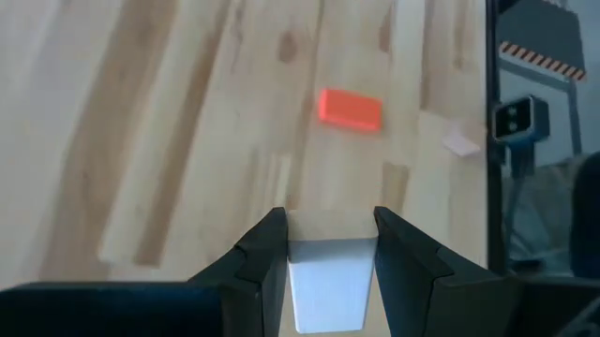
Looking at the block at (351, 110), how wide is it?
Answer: ~3.5 centimeters.
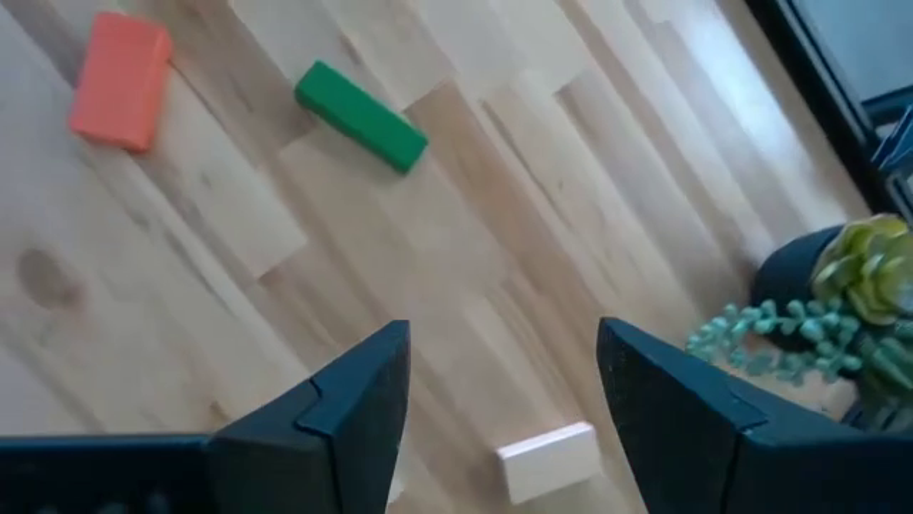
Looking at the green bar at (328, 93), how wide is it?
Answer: ~2.5 centimeters.
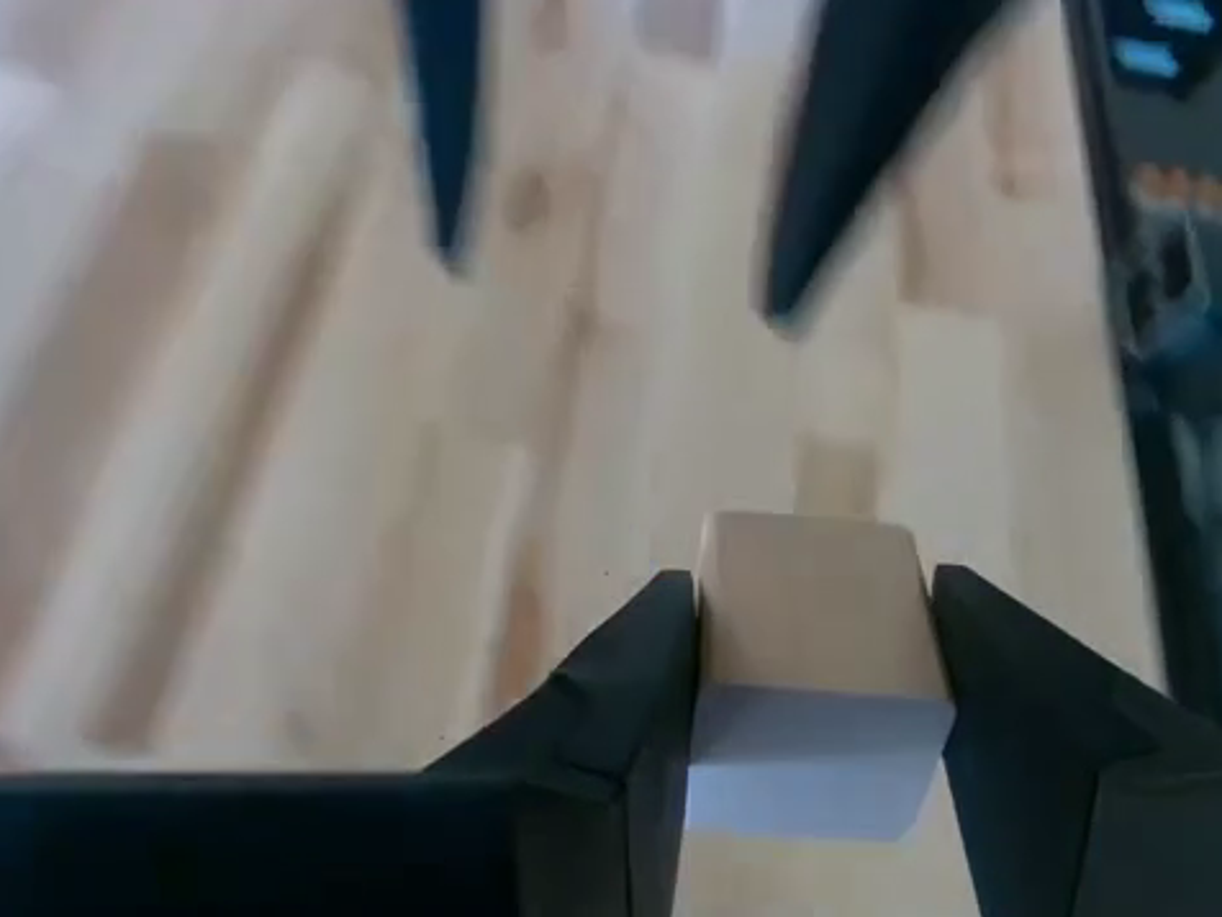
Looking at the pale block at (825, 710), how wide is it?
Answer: ~2.7 centimeters.
